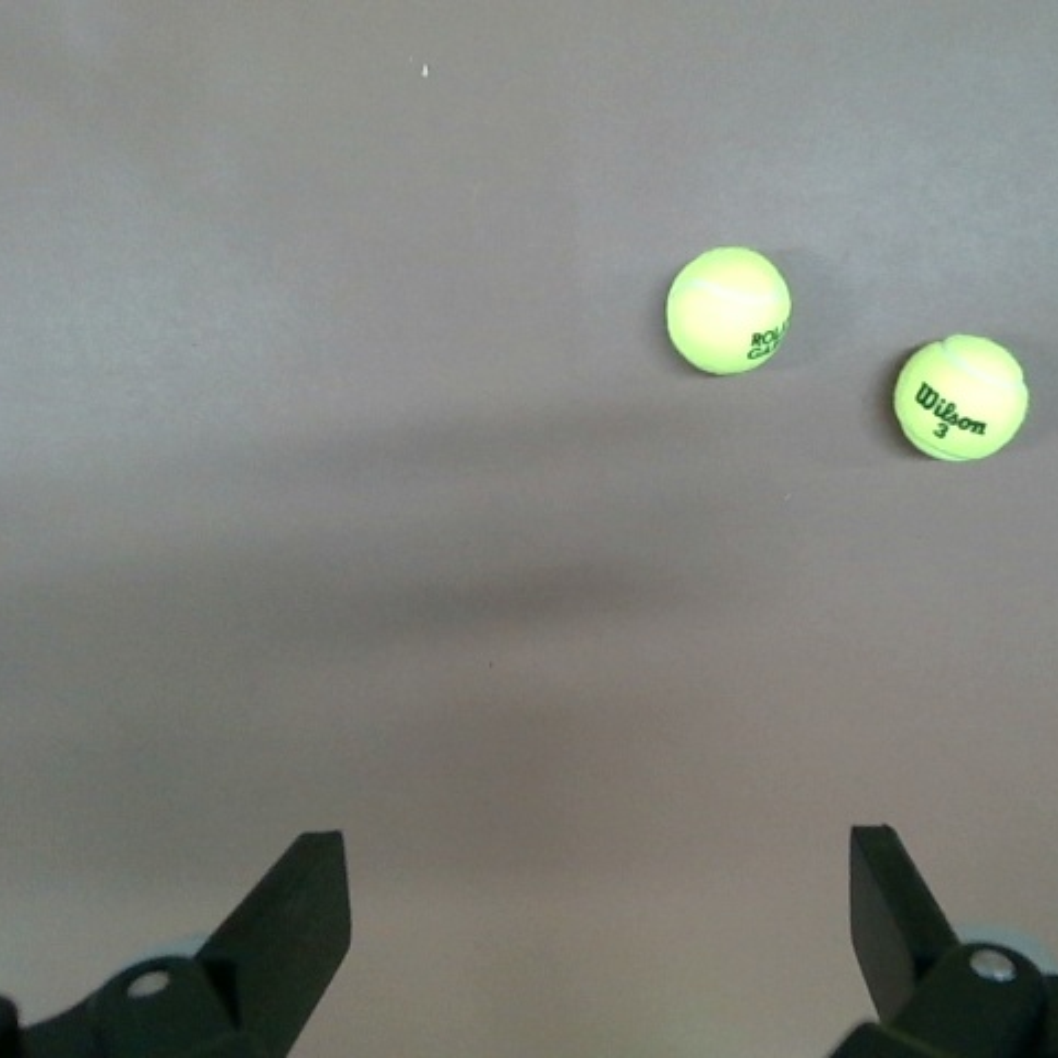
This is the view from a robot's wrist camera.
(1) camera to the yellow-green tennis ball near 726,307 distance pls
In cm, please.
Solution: Depth: 43.9 centimeters.
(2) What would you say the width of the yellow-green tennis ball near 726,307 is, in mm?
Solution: Somewhere near 65 millimeters.
